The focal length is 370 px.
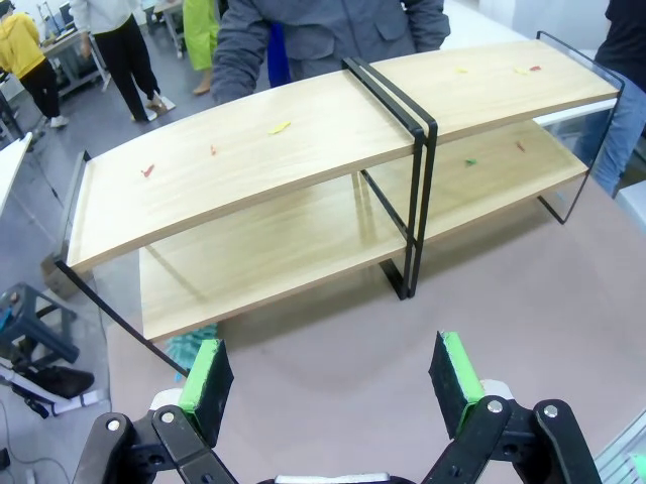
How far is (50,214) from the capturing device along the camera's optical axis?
2211 millimetres

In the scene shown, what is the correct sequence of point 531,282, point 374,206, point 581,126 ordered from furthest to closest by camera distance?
point 581,126
point 531,282
point 374,206

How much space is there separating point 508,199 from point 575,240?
10.77 inches

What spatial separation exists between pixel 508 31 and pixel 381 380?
5.210 ft

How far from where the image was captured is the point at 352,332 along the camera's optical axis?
0.606 m

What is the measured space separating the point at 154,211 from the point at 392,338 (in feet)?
1.375

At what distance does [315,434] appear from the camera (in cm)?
51.4

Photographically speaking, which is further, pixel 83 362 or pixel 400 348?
pixel 83 362

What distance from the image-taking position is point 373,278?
0.661 metres

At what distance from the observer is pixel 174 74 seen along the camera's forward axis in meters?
3.159

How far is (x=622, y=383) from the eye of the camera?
46.6 centimetres

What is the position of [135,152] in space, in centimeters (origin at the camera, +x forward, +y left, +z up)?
(42.5, 24.5, 12.4)

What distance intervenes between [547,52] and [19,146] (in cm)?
201.9

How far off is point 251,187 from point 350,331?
0.345m

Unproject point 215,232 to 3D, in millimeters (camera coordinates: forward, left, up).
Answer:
(567, 172, 24)

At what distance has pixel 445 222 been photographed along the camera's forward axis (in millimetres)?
521

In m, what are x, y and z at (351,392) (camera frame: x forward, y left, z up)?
(0.546, -0.044, -0.228)

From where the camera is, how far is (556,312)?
57.1cm

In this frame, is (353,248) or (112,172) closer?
(112,172)

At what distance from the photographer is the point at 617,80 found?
403 mm

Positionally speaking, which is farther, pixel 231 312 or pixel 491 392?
pixel 231 312

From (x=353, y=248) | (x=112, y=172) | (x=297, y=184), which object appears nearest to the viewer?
(x=297, y=184)

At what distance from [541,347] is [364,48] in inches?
25.92
